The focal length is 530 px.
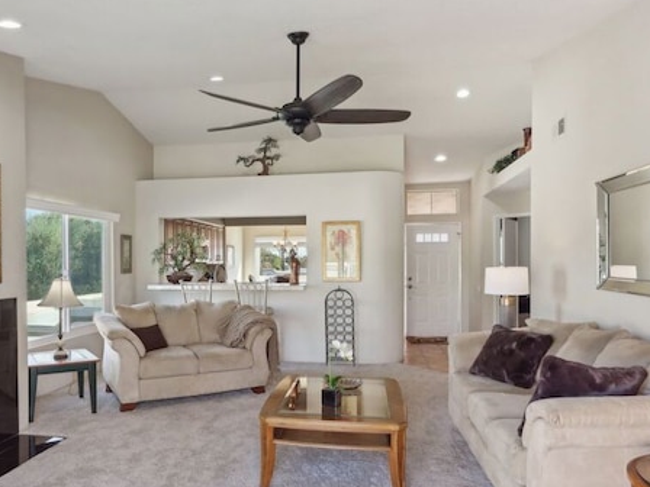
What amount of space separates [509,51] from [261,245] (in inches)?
205

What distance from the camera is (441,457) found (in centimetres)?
353

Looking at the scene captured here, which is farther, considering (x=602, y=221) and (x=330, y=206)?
(x=330, y=206)

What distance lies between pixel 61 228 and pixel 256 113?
2.64m

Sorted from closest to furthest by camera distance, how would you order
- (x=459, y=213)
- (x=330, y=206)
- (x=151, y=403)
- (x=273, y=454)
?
(x=273, y=454), (x=151, y=403), (x=330, y=206), (x=459, y=213)

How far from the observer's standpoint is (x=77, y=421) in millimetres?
4073

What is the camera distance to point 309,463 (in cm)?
337

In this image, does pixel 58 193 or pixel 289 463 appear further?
pixel 58 193

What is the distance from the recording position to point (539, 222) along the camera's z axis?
5.02 m

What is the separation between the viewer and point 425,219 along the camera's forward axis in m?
9.01

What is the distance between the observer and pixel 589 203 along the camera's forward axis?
4106 mm

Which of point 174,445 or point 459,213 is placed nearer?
point 174,445

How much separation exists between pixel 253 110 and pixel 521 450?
5013 millimetres

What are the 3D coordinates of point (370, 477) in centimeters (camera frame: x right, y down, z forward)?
(27, 143, 318)

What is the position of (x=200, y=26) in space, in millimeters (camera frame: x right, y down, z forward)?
(-849, -1472, 3566)

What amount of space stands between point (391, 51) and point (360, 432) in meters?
2.87

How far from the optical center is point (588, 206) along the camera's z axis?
4.13 meters

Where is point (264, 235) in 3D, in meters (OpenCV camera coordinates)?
(-1.01, -0.13, 8.67)

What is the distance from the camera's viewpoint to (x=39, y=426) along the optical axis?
3925 millimetres

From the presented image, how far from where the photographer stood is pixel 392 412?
3103mm

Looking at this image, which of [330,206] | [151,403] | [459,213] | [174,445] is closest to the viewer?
[174,445]

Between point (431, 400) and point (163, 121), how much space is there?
4639 mm

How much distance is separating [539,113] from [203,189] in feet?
13.2
